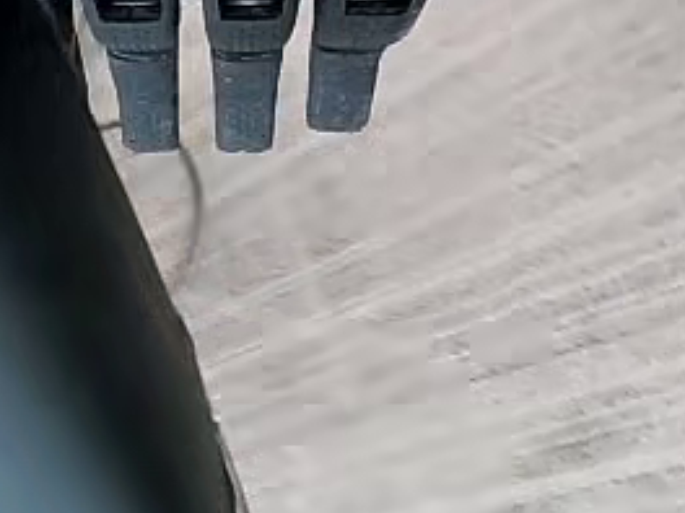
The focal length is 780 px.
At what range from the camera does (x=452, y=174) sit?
0.66 metres

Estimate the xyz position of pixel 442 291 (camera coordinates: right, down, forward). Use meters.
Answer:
(0.076, 0.028, 0.665)

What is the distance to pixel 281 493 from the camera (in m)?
0.74

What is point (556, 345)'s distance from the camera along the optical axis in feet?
2.05

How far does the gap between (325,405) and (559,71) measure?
1.104 ft

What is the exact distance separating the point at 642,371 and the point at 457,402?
0.13 metres

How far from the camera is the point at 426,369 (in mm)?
672

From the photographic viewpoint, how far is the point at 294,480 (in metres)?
0.73

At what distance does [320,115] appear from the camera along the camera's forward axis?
0.17 meters

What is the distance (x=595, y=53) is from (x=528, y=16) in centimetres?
5.9

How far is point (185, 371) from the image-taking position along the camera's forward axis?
0.07 metres

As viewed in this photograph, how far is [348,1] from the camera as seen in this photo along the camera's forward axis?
122mm

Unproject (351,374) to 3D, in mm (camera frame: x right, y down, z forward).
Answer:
(4, 103, 703)

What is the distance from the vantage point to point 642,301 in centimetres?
60.0

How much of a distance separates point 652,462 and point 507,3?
35.0 cm

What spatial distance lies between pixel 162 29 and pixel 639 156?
1.735 ft

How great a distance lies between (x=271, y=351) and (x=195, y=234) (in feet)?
0.47

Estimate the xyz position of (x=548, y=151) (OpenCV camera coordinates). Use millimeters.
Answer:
(150, -79, 628)
